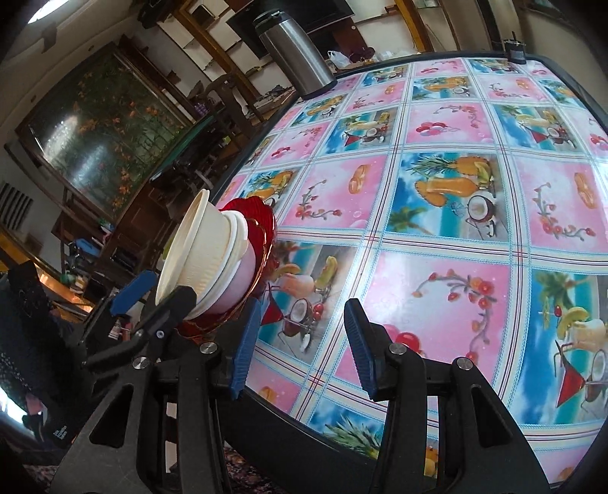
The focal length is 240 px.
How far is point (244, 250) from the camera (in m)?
0.226
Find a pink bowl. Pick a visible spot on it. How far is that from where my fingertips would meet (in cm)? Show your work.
Where the fingertips would meet: at (303, 313), depth ≈ 12.9 cm
Pink bowl: at (243, 277), depth ≈ 22.6 cm
Ahead = object depth - fingertip depth = 22.6 - 12.9 = 9.7 cm
Right of the fingertips ≈ -5.9 cm
Down from the fingertips ≈ -0.8 cm
Distance = sqrt(ahead^2 + right^2 + down^2) = sqrt(9.7^2 + (-5.9)^2 + (-0.8)^2) = 11.4 cm
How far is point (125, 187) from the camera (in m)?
2.275
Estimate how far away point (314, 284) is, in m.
0.237
